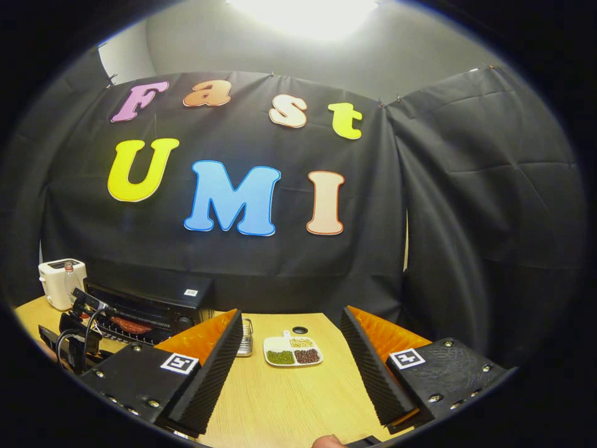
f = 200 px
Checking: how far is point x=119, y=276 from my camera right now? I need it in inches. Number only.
13.9

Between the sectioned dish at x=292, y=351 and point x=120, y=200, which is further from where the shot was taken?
point x=120, y=200

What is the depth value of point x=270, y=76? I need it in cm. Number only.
81.8

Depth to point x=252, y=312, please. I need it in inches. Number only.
27.4

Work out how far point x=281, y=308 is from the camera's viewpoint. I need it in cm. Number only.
72.9

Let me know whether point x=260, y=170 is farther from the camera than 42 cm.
Yep.

